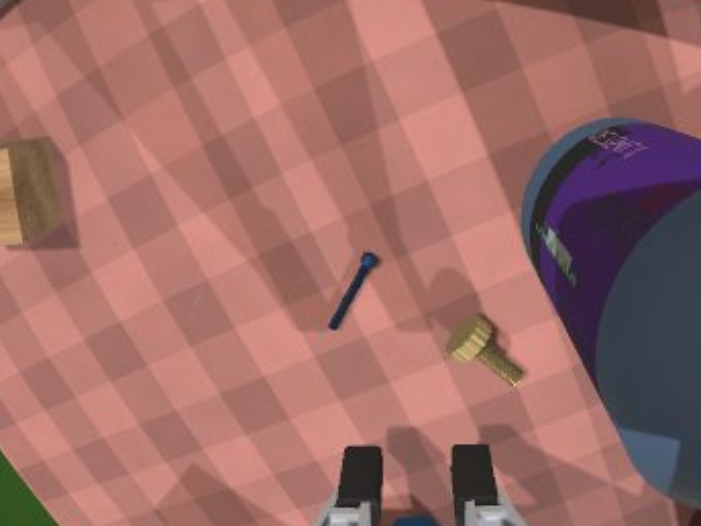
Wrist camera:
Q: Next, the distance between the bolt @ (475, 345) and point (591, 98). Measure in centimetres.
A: 7.6
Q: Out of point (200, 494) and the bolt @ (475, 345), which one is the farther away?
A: point (200, 494)
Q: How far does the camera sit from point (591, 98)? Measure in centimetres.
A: 15.5
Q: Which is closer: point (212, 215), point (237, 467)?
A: point (212, 215)
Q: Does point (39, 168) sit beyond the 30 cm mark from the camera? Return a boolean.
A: False
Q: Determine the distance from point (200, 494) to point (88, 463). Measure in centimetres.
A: 4.7
